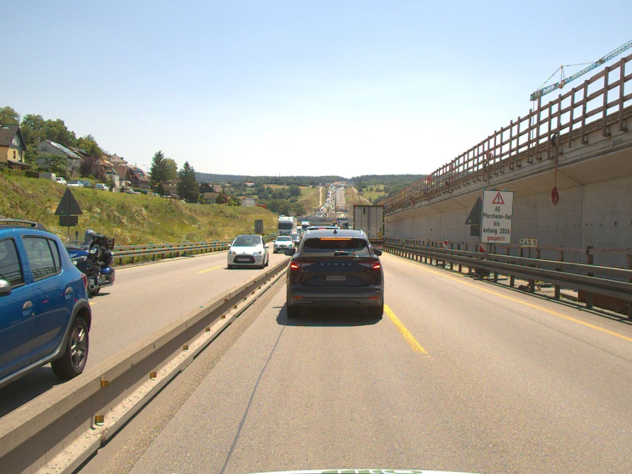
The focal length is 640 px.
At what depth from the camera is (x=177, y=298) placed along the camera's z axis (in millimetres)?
15718

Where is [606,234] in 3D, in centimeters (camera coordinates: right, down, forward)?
(984, -7, 2133)

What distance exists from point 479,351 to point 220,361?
11.2 ft

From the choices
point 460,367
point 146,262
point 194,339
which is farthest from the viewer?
point 146,262

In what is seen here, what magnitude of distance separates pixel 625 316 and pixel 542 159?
1361 centimetres

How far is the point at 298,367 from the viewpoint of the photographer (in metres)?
7.33

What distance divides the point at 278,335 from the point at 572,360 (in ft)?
13.9

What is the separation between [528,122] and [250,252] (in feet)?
44.5

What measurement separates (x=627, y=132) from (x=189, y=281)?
13932mm

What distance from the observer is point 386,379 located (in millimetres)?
6713

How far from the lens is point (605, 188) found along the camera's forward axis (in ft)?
70.2

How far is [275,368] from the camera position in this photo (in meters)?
7.43

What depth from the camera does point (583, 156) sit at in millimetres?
20825

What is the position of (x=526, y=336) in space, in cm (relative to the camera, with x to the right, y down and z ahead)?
(319, 145, 959)

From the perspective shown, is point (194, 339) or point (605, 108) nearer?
point (194, 339)

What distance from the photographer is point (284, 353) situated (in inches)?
322

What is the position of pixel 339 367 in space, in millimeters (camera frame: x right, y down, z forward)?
(279, 1440, 7399)

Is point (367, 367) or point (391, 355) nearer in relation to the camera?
point (367, 367)

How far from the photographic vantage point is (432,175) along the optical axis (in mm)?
51173

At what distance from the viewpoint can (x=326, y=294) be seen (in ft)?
35.7

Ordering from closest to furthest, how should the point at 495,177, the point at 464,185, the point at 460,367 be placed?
1. the point at 460,367
2. the point at 495,177
3. the point at 464,185

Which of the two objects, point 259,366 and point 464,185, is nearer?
point 259,366

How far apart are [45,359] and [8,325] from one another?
2.89 feet
